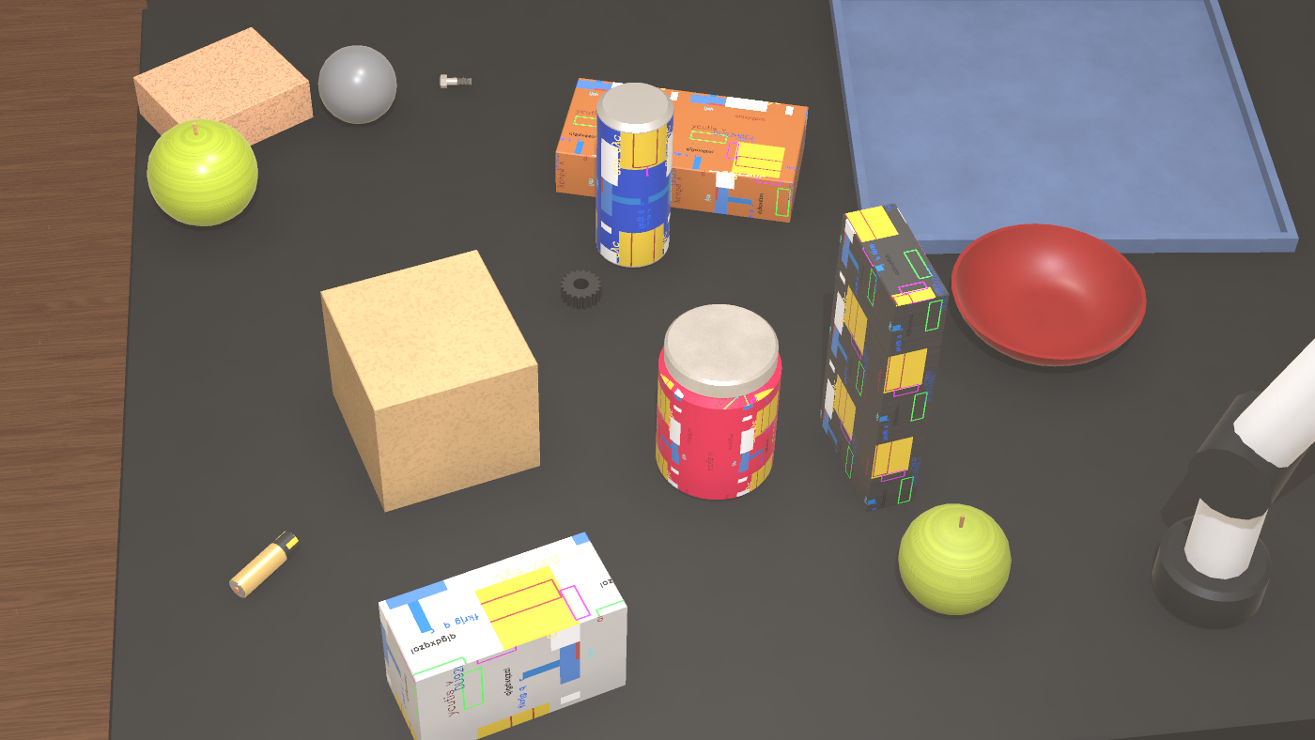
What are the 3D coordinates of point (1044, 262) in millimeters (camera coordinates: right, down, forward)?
(278, -77, 1574)

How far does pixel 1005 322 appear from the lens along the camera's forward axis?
154.4 cm

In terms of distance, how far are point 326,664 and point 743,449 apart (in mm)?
293

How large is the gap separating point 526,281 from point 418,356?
8.12 inches

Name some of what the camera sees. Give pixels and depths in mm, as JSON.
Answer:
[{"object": "box", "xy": [505, 641], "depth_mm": 1250}, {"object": "jar", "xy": [718, 401], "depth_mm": 1360}]

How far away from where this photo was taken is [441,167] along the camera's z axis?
1.651 meters

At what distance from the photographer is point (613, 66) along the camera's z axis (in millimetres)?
1739

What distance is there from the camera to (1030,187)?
1646mm

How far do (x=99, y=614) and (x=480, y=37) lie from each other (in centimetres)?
98.2

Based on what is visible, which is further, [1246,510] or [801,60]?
[801,60]

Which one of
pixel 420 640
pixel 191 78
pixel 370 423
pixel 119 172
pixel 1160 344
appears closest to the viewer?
pixel 420 640

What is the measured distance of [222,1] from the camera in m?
1.916

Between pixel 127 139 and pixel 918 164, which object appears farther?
pixel 127 139

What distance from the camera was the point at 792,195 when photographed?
1.597 metres

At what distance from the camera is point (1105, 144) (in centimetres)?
168.2

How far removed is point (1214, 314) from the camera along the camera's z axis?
1.561 m

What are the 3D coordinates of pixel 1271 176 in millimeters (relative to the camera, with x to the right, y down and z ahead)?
(461, -146, 1645)

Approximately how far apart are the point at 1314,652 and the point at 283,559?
2.117 feet
